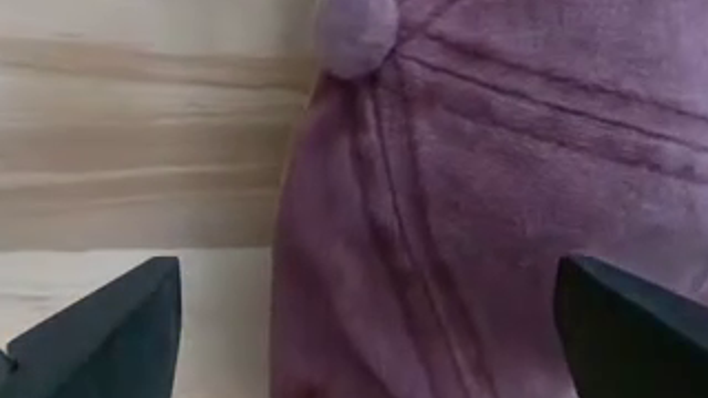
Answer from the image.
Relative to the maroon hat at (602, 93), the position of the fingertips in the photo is lower.
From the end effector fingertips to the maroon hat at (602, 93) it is 5.3 cm.
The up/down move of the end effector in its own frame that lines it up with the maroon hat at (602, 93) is 2.2 cm up.
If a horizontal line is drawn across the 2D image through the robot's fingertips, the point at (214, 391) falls below it.
